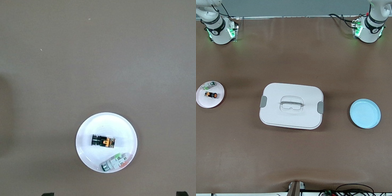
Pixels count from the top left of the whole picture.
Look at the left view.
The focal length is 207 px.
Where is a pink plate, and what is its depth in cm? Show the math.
Location: (87, 152)
Opposite edges: (76, 139), (136, 146)
Apparent size = sqrt((136 - 76)^2 + (146 - 139)^2) = 60 px
Actual size: about 18.4 cm
Depth = focal length * actual size / apparent size = 207 * 18.4 / 60 = 63.5 cm
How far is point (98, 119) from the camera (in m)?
0.629
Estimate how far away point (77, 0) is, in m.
0.594
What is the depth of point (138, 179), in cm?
65.6
